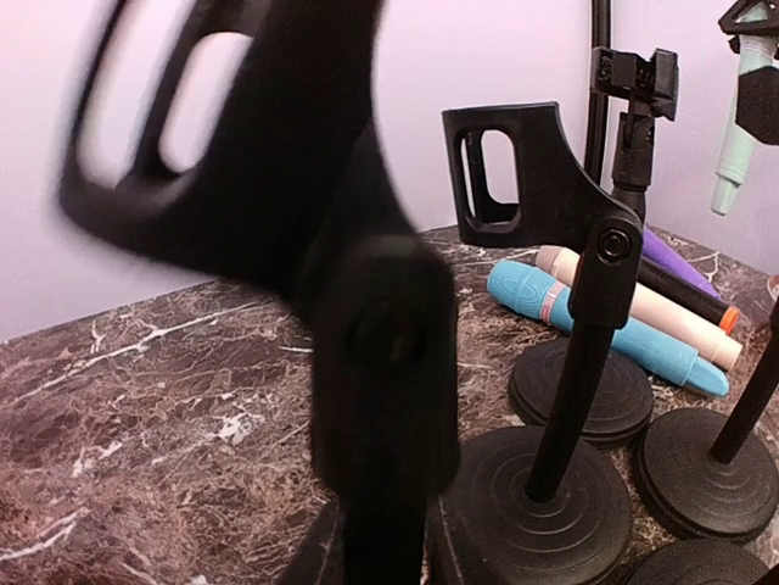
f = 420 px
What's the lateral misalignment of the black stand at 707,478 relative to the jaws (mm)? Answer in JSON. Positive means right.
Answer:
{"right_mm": 185}
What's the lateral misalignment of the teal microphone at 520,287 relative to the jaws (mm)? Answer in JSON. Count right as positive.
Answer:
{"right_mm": 121}
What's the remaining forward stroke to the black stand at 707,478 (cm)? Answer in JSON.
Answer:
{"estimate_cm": 5.2}
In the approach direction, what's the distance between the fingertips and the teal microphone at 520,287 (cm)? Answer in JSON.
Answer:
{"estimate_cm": 26.7}
